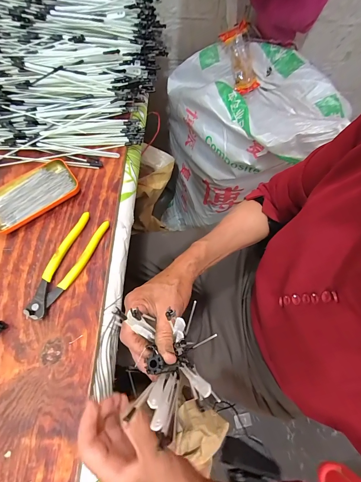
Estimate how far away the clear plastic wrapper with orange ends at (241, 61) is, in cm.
60.3
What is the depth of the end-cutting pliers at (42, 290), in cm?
37.3
